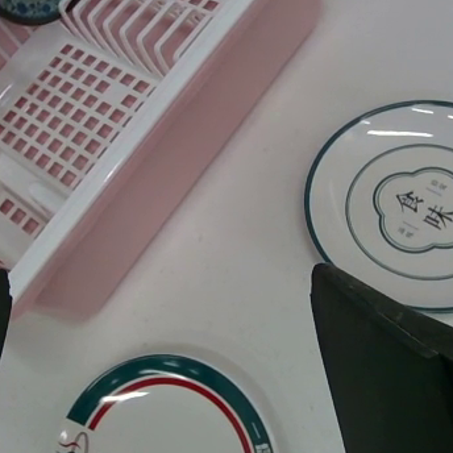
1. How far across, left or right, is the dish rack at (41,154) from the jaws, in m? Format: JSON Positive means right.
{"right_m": -0.133}
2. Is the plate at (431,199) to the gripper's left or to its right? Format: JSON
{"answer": "right"}
